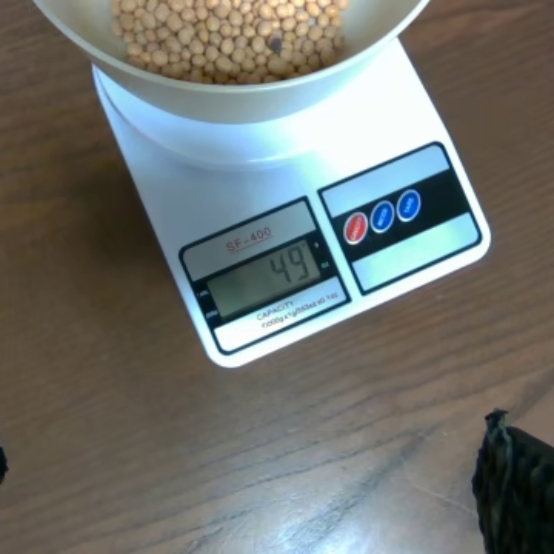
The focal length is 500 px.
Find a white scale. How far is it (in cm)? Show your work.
Location: (316, 214)
Endpoints: (152, 224), (431, 105)
Span in the image = sqrt((431 - 152)^2 + (224 - 105)^2) = 303 px
Physical span: about 15.0 cm
Distance from the camera = focal length * physical span / span in the image = 500 * 15.0 / 303 = 24.8 cm
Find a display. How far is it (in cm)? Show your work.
Location: (285, 270)
Endpoints: (214, 299), (312, 258)
Span in the image = sqrt((312 - 214)^2 + (299 - 258)^2) = 106 px
Physical span: about 5.1 cm
Distance from the camera = focal length * physical span / span in the image = 500 * 5.1 / 106 = 24.1 cm
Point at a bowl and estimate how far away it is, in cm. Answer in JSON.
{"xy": [223, 97], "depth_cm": 16.8}
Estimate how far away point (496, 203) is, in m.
0.266
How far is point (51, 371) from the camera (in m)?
0.249
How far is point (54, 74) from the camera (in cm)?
27.3
